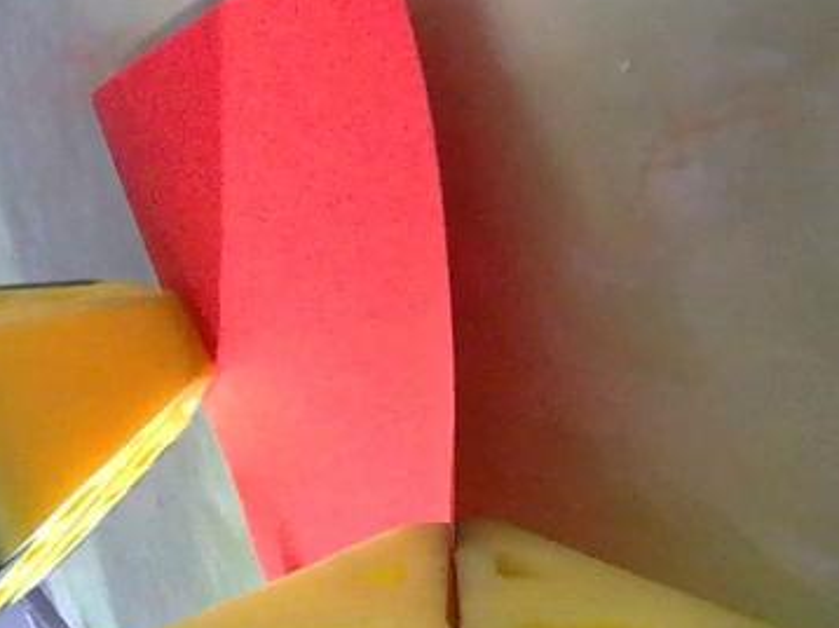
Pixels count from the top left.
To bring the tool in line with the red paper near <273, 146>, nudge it left.
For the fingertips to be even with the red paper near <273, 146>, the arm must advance 0.04 m.
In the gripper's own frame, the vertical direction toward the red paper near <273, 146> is up.
